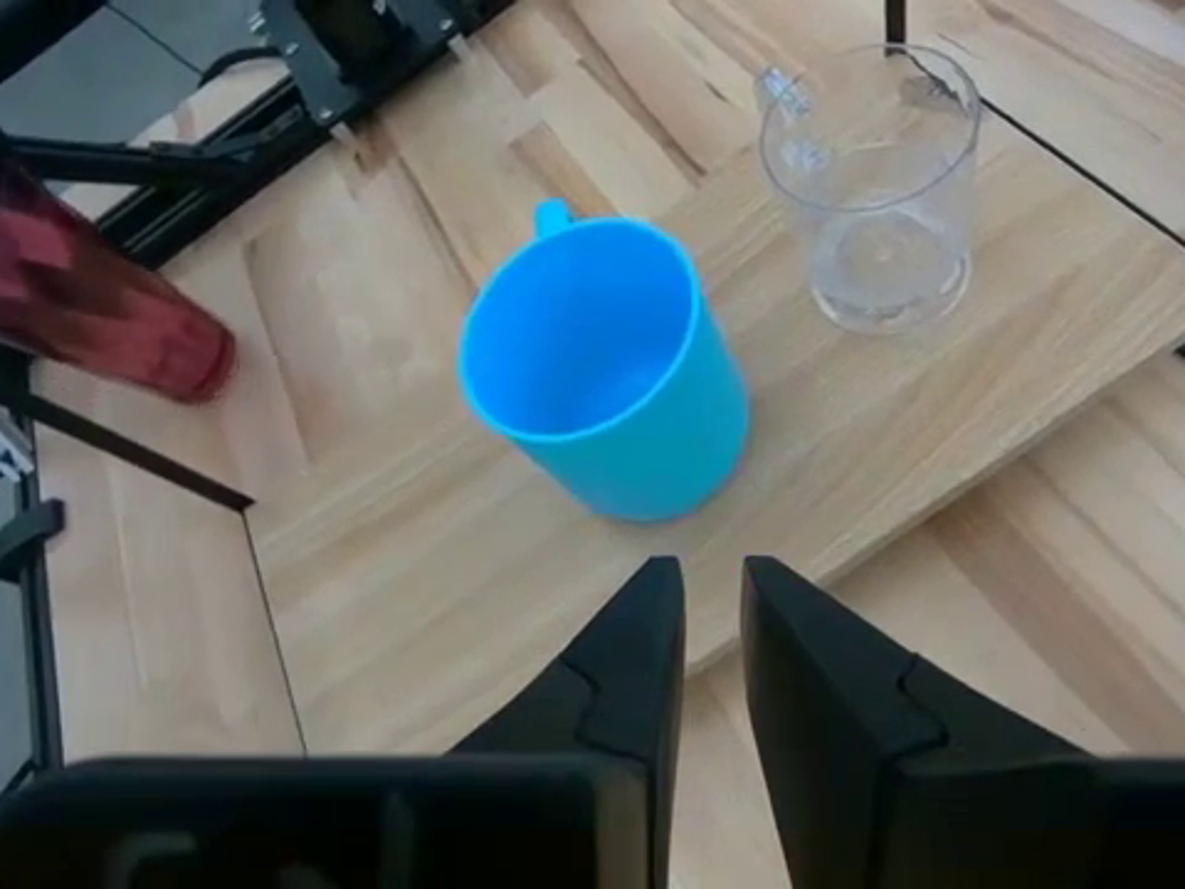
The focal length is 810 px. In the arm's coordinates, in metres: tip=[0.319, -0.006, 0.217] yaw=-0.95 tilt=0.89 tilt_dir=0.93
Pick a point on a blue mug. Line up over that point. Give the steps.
Blue mug: pixel (598, 369)
Spot straight below the gripper: (893, 760)
Error right in the picture ≈ -0.095 m
Error up in the picture ≈ 0.153 m
Picture right, in the arm's axes = (cos(yaw), sin(yaw)) = (cos(-0.95), sin(-0.95)) = (0.582, -0.813)
Picture up, in the arm's axes = (-sin(yaw), cos(yaw)) = (0.813, 0.582)
Move = error right × picture right + error up × picture up = -0.095 × (0.582, -0.813) + 0.153 × (0.813, 0.582) = (0.069, 0.166) m
Target = tip + move = (0.319, -0.006) + (0.069, 0.166) = (0.388, 0.160) m
Distance to move = √(0.069² + 0.166²) = 0.180 m
Already lined up (within 0.02 m)? 0.180 ≥ 0.02, so no
